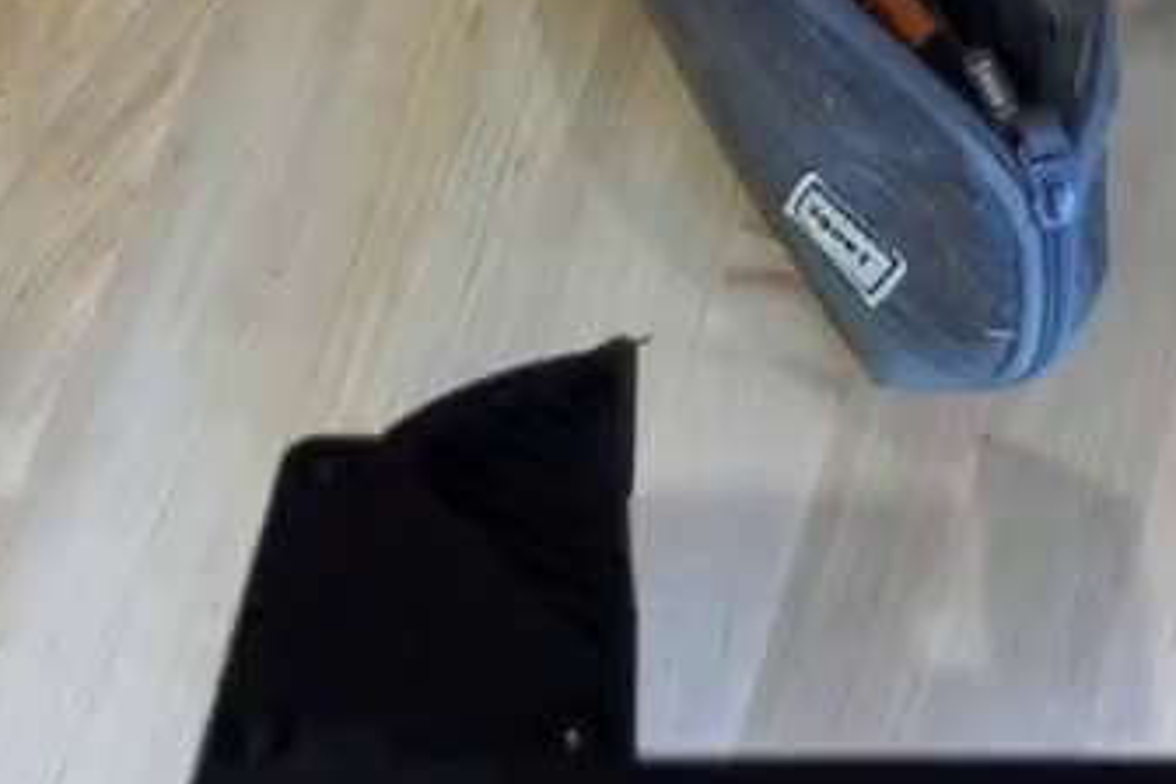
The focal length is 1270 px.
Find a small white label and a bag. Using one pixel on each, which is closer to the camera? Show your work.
Small white label: at (820, 218), depth ~ 35.0 cm
Bag: at (929, 201), depth ~ 31.7 cm
Compare the depths: 31.7 < 35.0
Closer to the camera: bag
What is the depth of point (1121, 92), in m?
0.392
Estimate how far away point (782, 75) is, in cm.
33.7
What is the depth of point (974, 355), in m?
0.341
